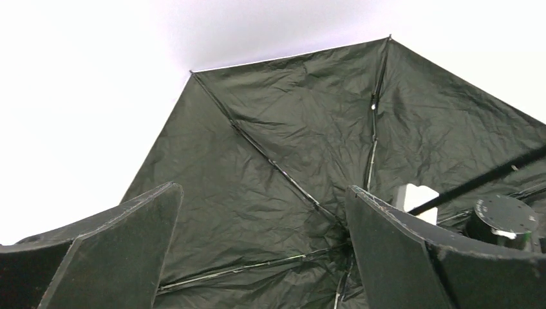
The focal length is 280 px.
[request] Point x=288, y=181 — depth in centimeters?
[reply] 59.4cm
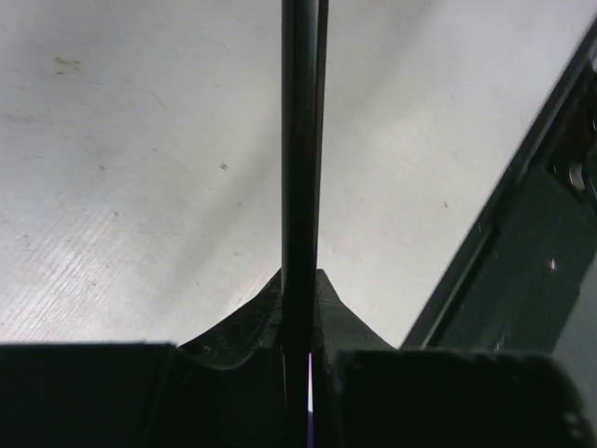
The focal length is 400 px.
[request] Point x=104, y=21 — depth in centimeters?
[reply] 29.8cm
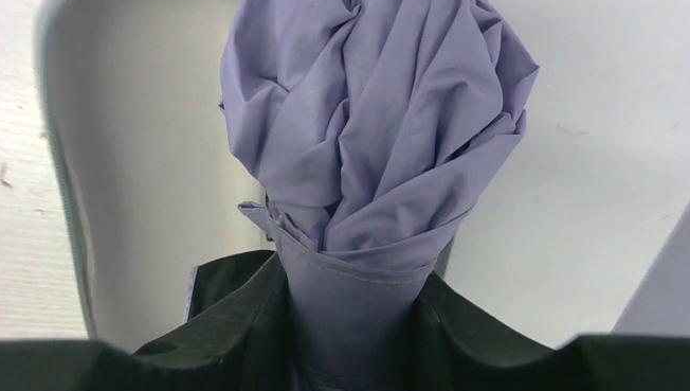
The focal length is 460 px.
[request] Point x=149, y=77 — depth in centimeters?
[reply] 18.4cm
